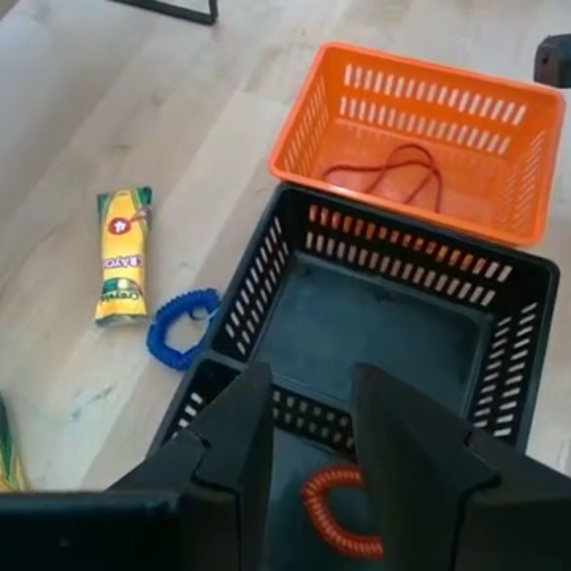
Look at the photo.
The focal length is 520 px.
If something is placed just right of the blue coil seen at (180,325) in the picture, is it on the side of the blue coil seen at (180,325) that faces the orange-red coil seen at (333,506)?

yes

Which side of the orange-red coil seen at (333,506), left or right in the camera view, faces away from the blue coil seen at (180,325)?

right

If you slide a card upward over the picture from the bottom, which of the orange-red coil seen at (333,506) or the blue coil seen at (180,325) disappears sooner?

the orange-red coil

